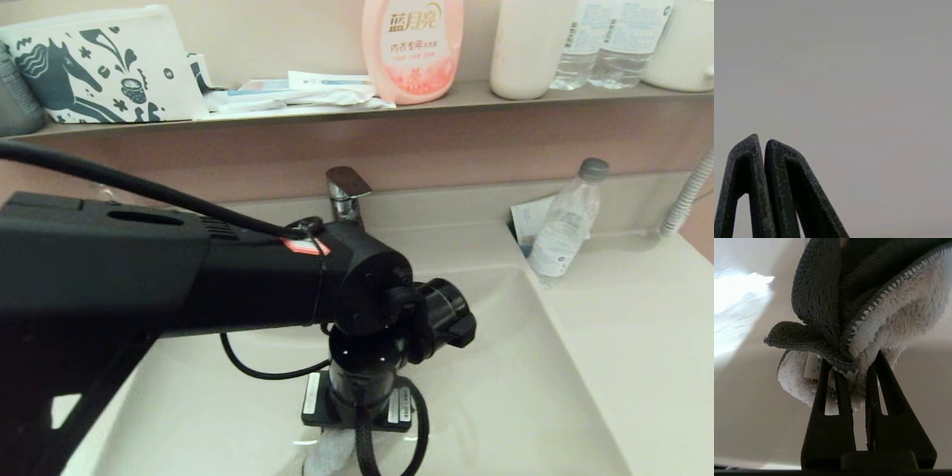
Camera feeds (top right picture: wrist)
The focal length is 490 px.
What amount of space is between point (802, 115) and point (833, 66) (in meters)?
0.05

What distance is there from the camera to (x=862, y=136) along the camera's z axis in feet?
1.00

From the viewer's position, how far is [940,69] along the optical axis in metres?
0.35

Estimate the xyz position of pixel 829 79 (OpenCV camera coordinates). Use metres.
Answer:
(-0.004, -0.025, 0.334)

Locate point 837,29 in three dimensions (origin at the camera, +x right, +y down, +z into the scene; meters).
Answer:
(0.001, -0.064, 0.370)

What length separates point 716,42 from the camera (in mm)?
346

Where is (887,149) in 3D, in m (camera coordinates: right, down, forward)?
(0.031, 0.019, 0.301)

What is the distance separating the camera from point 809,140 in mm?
298

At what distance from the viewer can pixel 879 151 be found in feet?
0.98

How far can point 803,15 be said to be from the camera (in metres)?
0.38

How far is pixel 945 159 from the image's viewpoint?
30.2cm

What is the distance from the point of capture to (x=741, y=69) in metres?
0.33

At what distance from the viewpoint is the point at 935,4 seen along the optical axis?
15.82 inches
